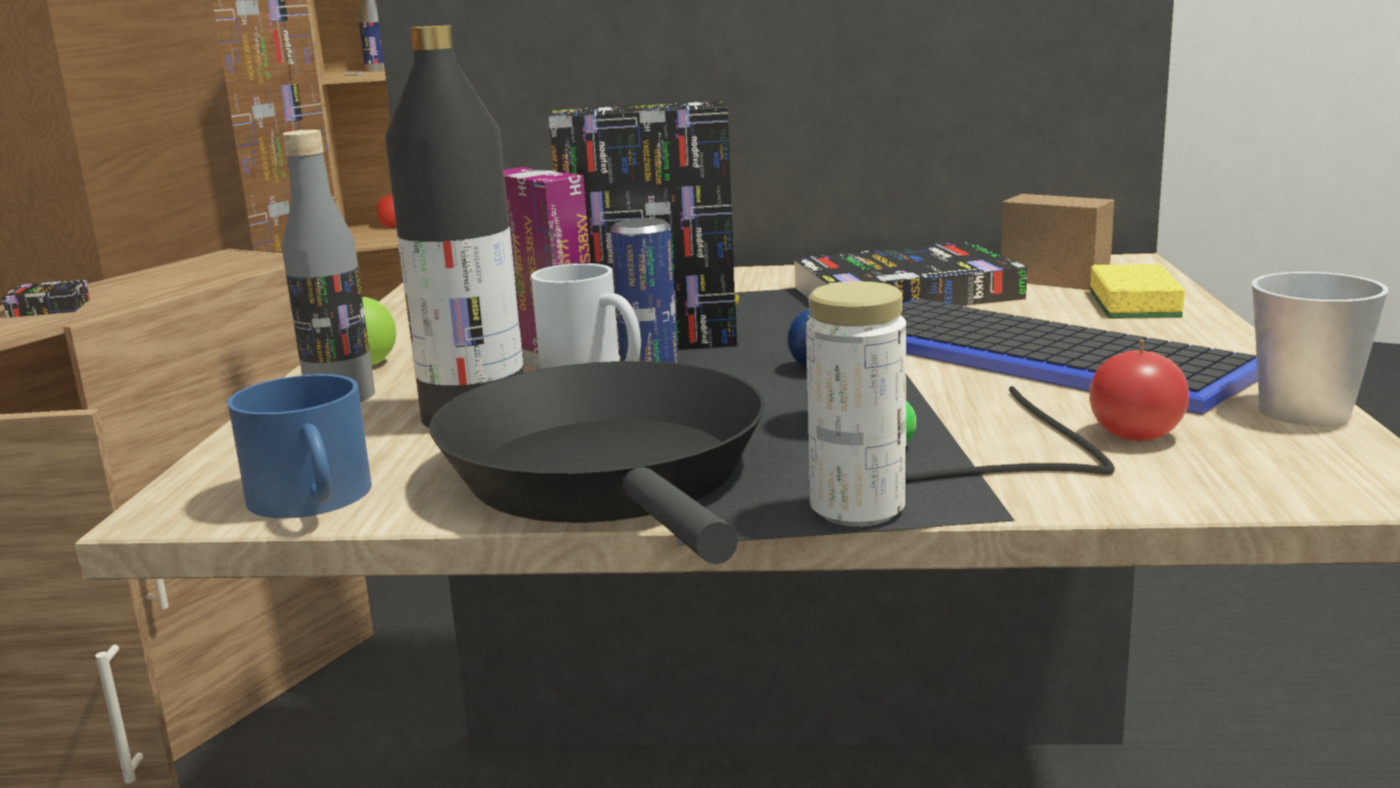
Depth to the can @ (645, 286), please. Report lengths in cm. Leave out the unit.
108.3
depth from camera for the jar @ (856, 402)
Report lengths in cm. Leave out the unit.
75.6
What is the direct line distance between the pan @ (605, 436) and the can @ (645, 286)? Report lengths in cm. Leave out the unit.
18.1
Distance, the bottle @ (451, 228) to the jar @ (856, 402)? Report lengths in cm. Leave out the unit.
36.5
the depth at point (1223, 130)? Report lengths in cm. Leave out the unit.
347.5
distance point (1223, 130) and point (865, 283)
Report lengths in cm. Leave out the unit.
309.0
